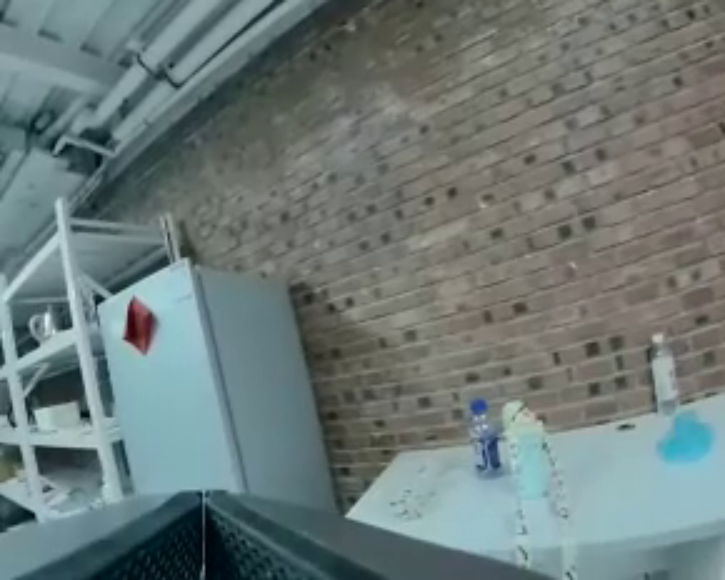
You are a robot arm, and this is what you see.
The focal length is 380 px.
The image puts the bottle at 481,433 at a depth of 1.01 m.
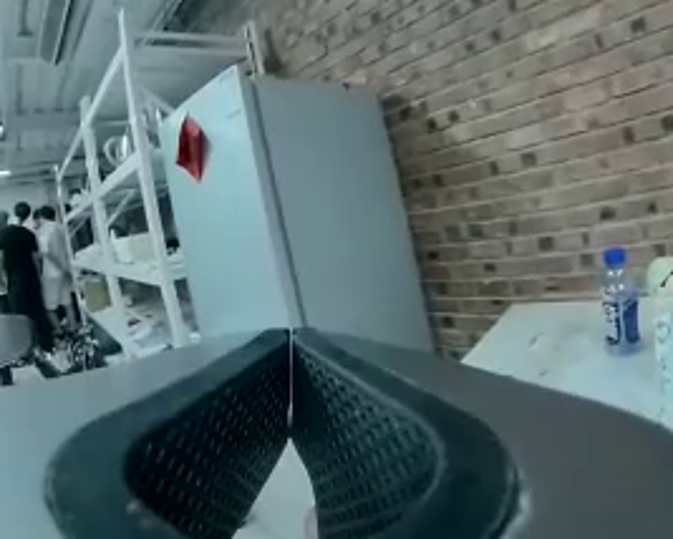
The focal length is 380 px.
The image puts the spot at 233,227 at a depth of 0.92 m.
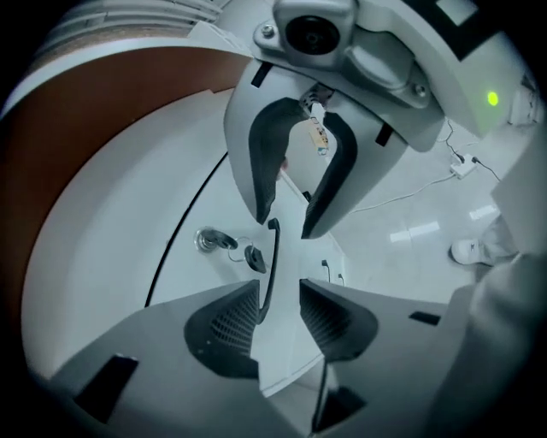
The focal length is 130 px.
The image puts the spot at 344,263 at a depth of 0.52 m.
